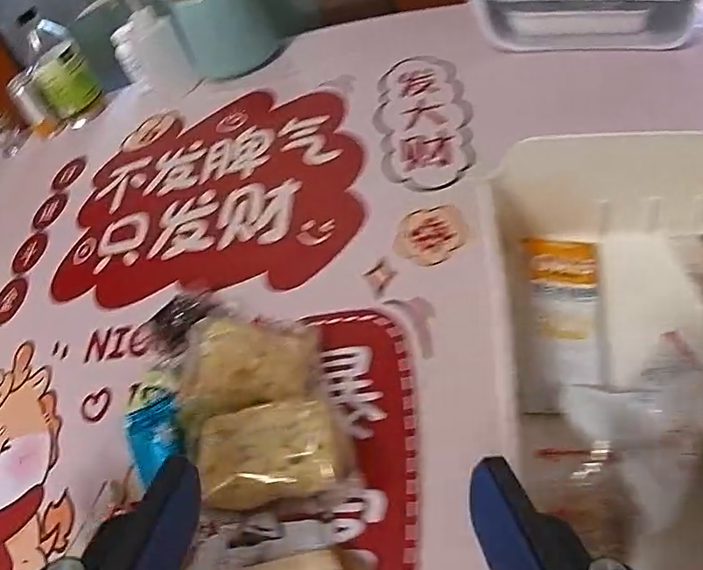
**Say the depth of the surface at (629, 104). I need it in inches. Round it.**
17 inches from the camera.

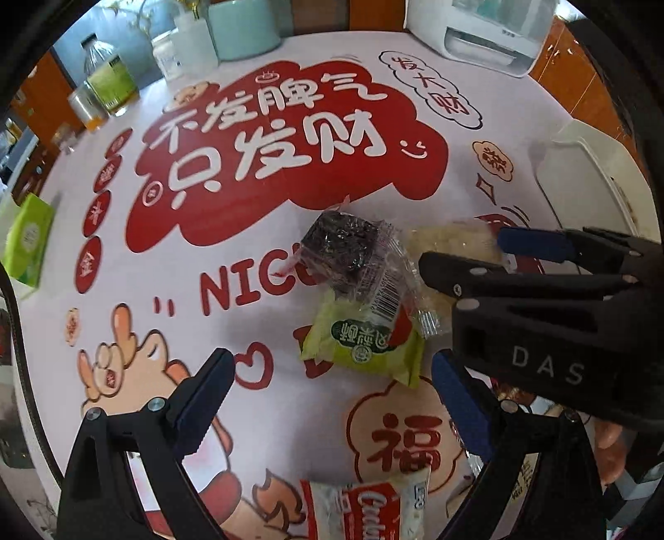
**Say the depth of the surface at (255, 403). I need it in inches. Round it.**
6 inches from the camera.

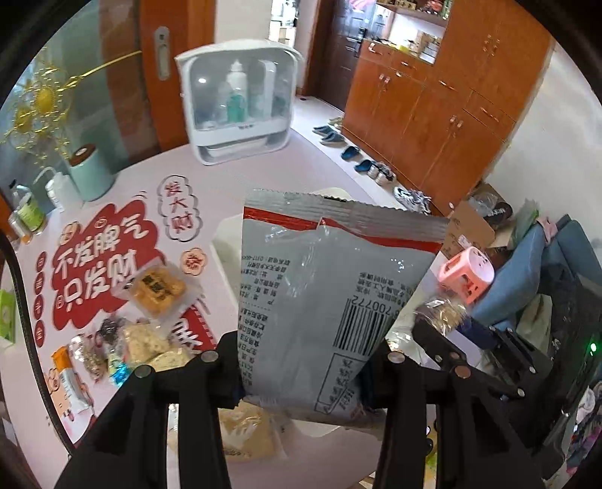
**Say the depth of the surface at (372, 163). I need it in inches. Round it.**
70 inches from the camera.

